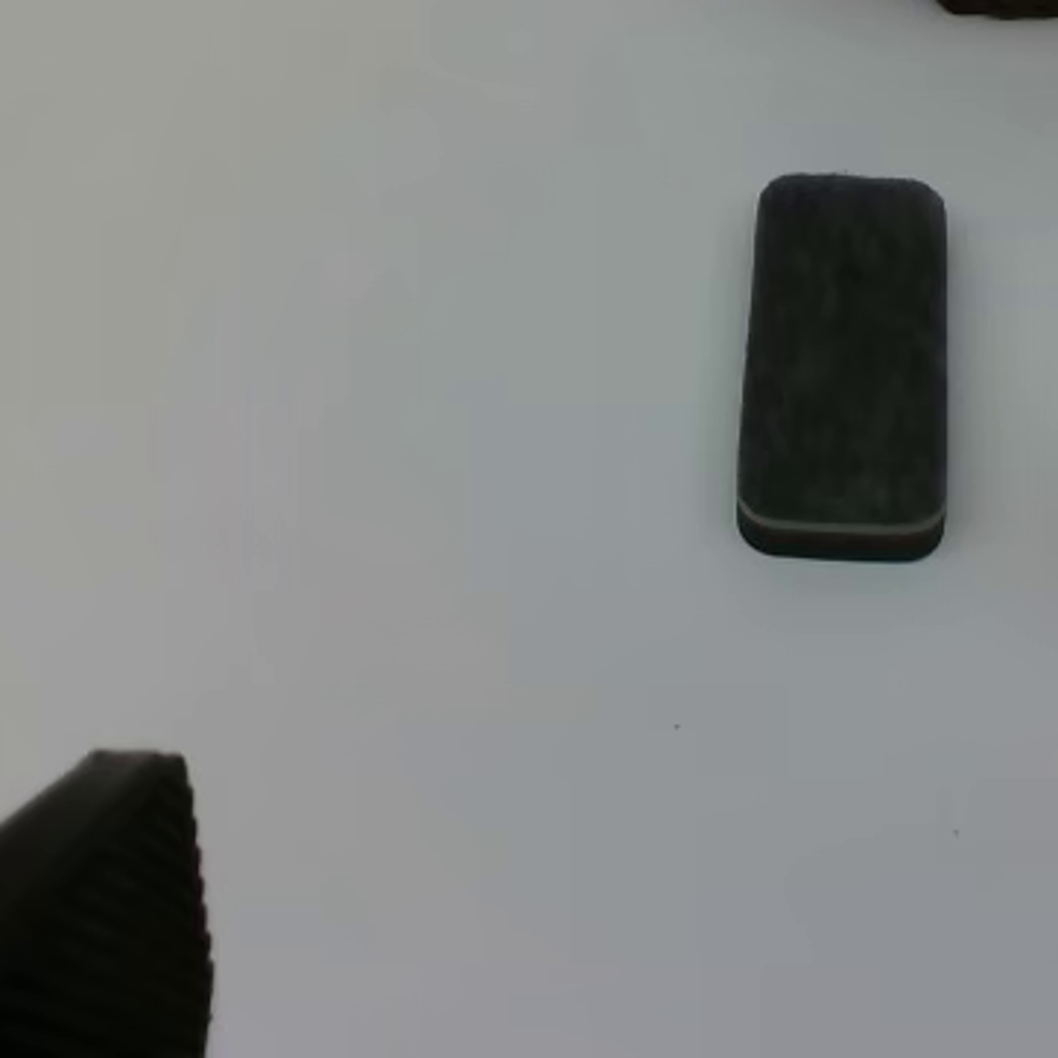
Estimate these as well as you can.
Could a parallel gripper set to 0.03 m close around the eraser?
No

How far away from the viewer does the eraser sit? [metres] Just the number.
0.440

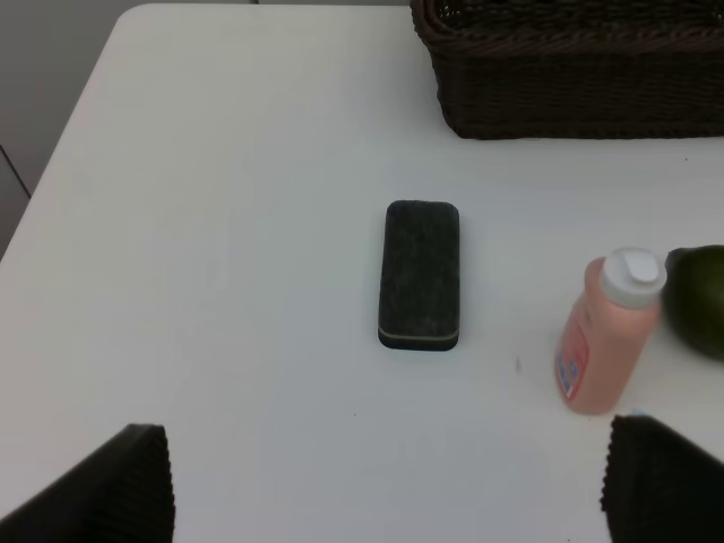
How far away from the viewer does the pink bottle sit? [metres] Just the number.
0.292

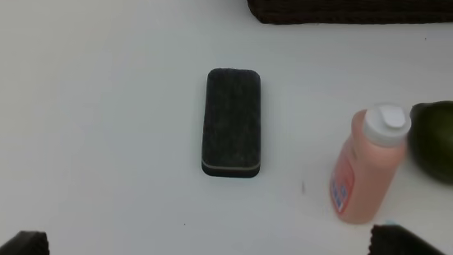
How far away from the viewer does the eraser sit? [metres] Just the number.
0.378

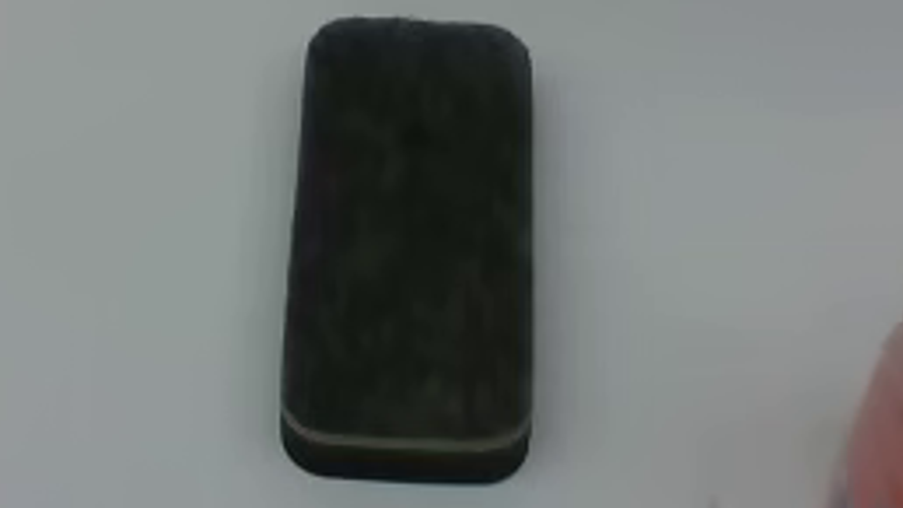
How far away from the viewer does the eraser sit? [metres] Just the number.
0.378

